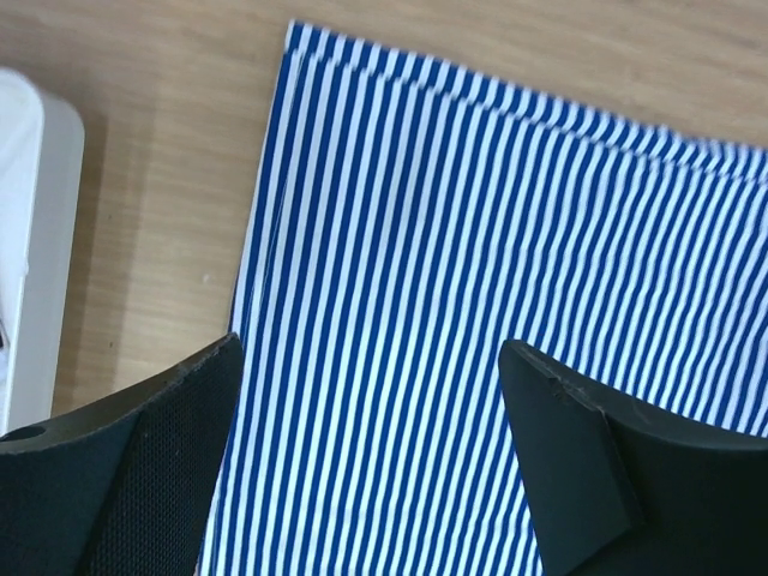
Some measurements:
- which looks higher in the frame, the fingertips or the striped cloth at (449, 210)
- the striped cloth at (449, 210)
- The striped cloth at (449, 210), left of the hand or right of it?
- right
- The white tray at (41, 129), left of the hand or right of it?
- left
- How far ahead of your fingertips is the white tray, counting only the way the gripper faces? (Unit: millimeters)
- 102 millimeters
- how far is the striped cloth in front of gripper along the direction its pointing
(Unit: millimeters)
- 134 millimeters
